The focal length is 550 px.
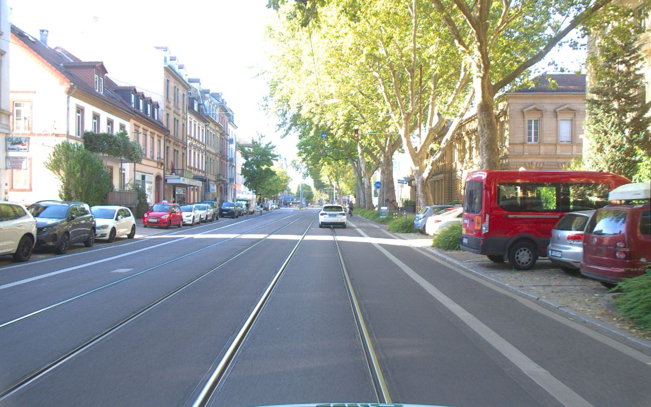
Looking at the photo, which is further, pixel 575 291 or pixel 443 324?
pixel 575 291

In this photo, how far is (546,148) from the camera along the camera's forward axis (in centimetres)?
4655

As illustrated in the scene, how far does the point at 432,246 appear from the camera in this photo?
69.8 feet

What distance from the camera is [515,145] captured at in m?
46.7

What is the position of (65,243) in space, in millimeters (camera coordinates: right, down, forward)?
(-8931, 1371, 18445)

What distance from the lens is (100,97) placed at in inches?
1476

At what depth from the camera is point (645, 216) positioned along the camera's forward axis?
986 cm

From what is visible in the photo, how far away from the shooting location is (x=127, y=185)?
42872mm

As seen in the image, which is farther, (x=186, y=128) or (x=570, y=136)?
(x=186, y=128)

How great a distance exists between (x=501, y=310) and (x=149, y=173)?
152ft

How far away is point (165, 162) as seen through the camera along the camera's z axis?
2211 inches

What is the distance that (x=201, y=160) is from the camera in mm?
74058

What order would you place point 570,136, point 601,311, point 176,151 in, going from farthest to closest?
point 176,151 > point 570,136 > point 601,311

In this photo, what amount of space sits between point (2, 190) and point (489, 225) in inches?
916

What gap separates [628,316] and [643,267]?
189cm

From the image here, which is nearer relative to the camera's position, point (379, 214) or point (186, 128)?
point (379, 214)

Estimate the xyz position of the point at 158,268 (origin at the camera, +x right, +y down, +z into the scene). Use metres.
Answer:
(-4.07, 1.54, 12.90)

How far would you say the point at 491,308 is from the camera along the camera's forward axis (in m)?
8.67

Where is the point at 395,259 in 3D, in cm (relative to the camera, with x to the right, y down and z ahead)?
(184, 162, 1562)

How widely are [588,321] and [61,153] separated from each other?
3162 cm

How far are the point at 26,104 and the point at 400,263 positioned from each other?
1123 inches

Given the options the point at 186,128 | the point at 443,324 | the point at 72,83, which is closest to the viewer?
the point at 443,324

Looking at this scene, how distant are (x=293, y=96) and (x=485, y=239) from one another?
33.6 metres
